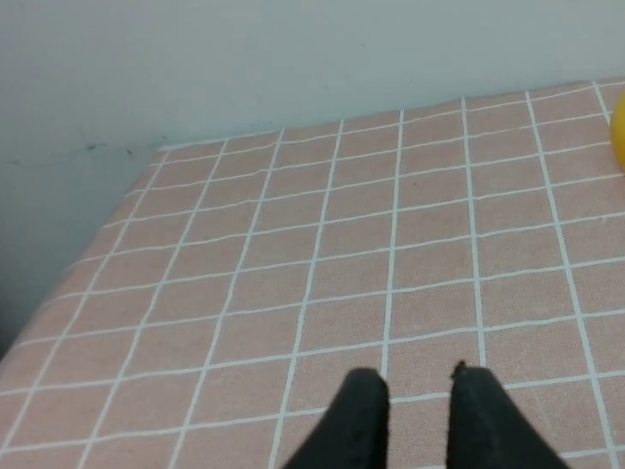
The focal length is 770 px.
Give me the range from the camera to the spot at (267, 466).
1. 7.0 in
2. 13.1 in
2
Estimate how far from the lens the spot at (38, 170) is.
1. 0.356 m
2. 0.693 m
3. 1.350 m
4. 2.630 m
2
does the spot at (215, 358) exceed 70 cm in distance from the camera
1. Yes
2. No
2
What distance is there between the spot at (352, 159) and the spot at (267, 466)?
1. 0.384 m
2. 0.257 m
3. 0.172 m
2
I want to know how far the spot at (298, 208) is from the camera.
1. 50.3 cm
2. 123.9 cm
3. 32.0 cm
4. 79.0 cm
1
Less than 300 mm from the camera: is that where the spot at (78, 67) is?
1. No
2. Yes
1
